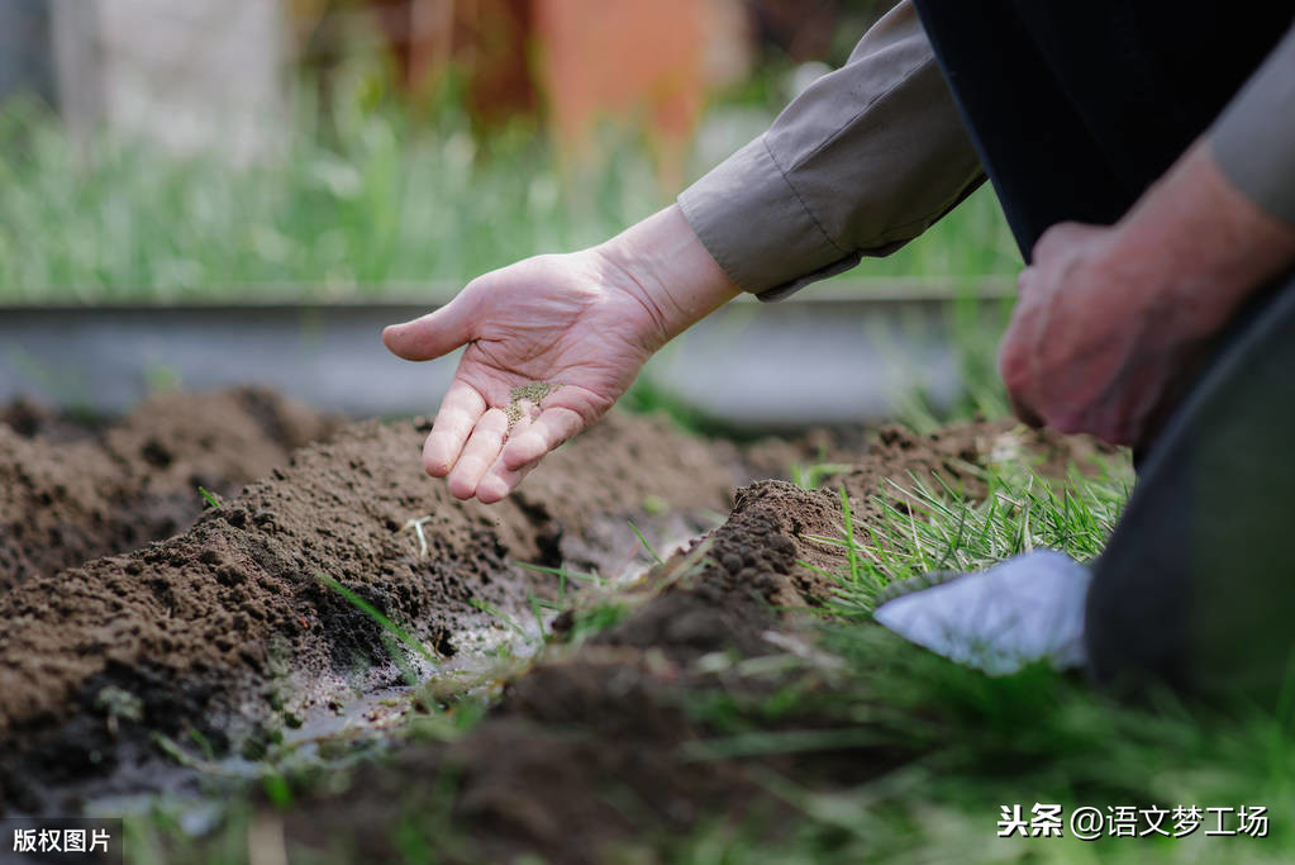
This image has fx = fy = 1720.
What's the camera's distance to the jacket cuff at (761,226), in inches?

36.7

